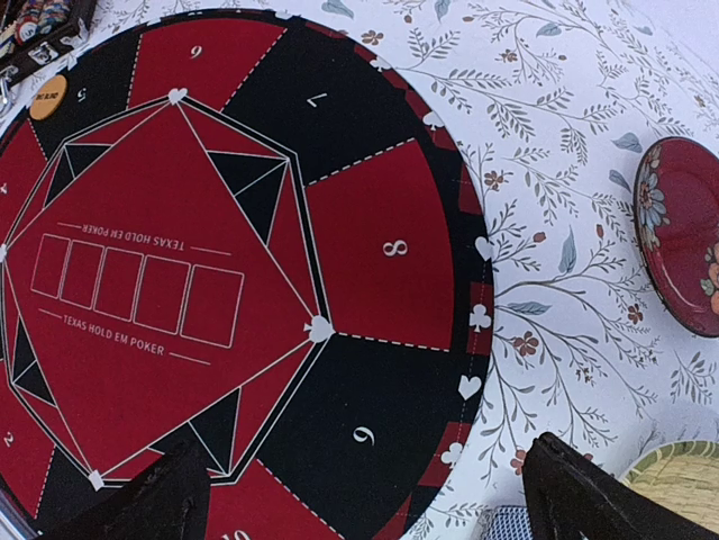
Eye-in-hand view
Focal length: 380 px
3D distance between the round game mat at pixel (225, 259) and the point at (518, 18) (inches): 11.9
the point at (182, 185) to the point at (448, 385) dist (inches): 8.3
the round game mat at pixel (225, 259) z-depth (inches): 8.8
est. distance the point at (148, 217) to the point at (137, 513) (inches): 8.4
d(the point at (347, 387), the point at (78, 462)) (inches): 8.3
